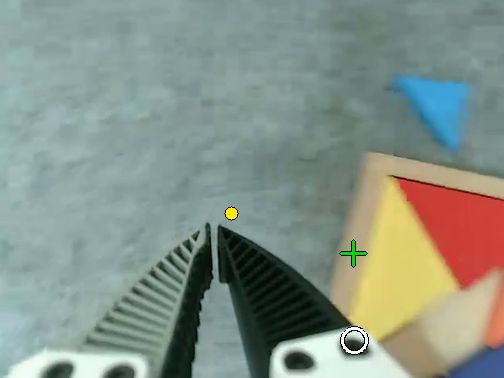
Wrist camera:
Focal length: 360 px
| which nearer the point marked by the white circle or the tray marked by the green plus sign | The point marked by the white circle. |
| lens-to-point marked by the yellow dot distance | 8in. |
